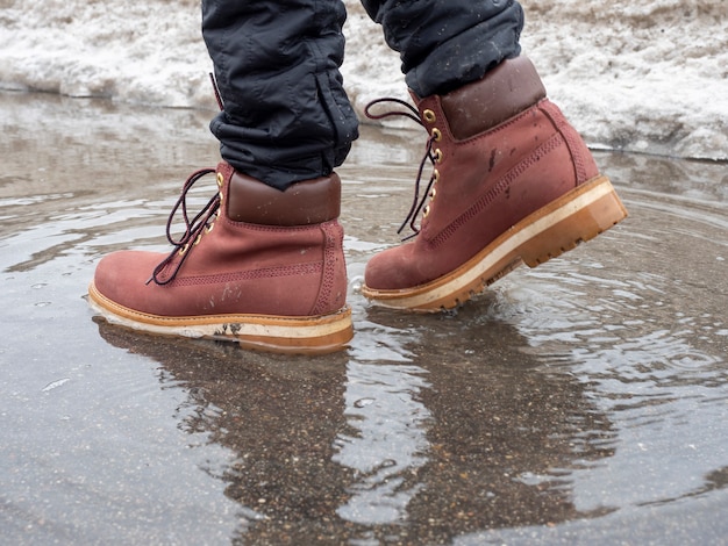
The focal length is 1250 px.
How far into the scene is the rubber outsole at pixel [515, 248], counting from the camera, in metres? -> 1.35 m.
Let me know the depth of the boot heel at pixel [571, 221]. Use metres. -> 1.32 m.
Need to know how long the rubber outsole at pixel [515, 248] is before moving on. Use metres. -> 0.28 m.
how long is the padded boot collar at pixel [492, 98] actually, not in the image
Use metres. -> 0.11 m.
